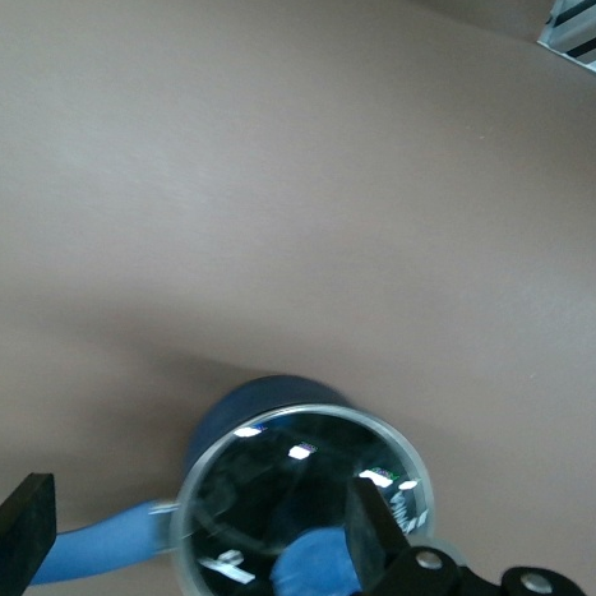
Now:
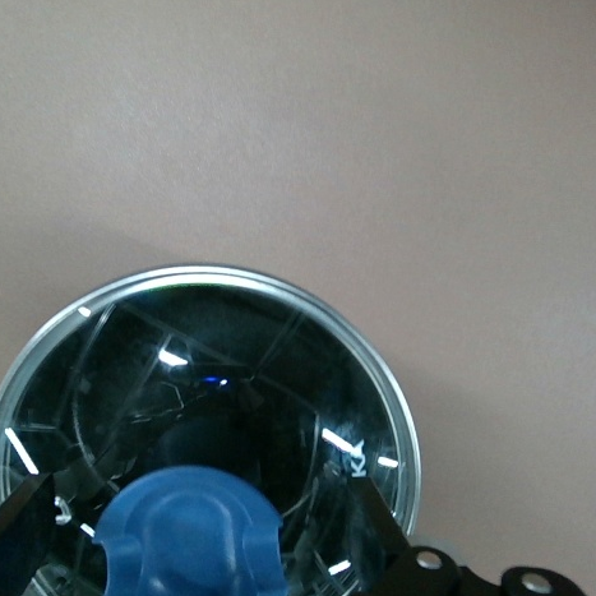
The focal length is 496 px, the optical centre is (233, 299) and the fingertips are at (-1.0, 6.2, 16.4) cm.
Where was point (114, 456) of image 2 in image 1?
[250, 519]
